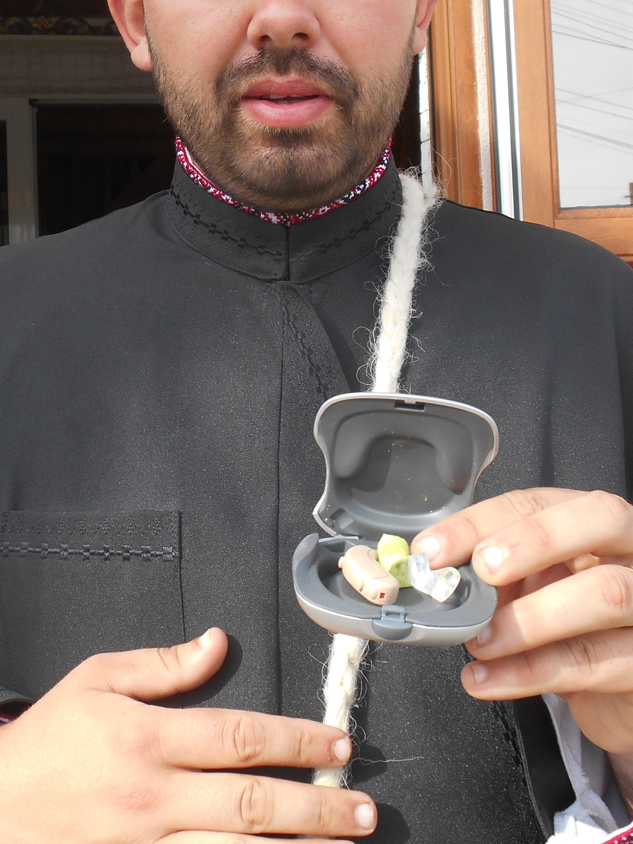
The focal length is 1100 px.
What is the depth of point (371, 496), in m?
0.389
